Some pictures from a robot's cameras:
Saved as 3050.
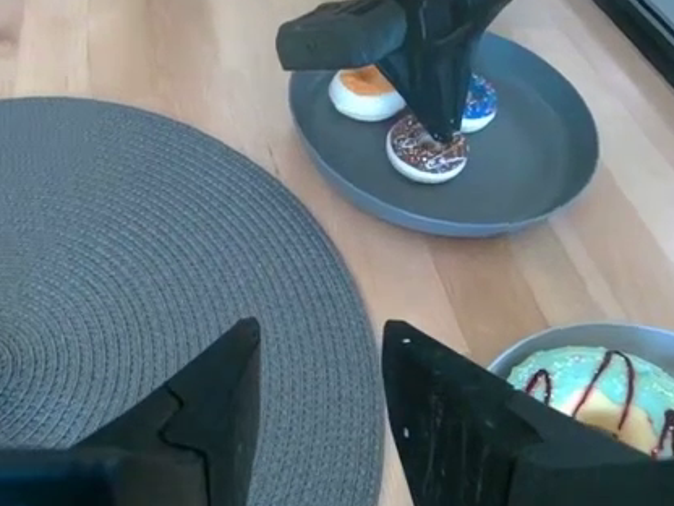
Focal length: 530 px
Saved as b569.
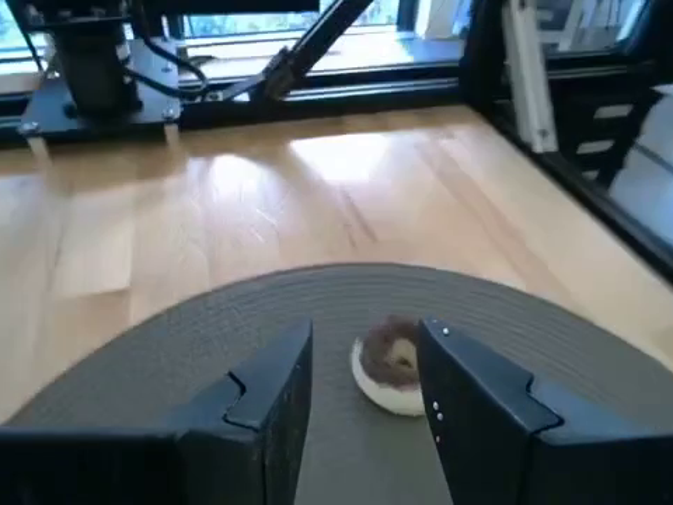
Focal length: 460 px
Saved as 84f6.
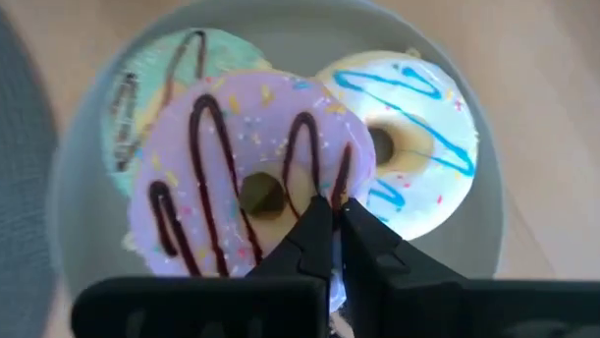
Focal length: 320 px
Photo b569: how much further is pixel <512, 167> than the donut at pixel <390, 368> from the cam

16.8cm

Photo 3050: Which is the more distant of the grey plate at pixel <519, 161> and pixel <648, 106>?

pixel <648, 106>

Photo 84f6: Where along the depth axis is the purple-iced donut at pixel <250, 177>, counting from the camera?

11.1cm

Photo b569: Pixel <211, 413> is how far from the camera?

6.0cm

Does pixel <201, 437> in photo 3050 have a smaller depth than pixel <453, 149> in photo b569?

yes

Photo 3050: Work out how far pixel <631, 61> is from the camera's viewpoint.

44.2cm

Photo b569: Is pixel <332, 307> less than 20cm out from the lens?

no

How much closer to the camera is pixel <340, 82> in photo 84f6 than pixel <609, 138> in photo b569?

40.4cm

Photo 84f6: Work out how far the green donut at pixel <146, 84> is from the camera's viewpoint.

12.6cm

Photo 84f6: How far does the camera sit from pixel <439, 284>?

4.1cm

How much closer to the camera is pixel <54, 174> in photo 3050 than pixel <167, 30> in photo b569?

30.5cm

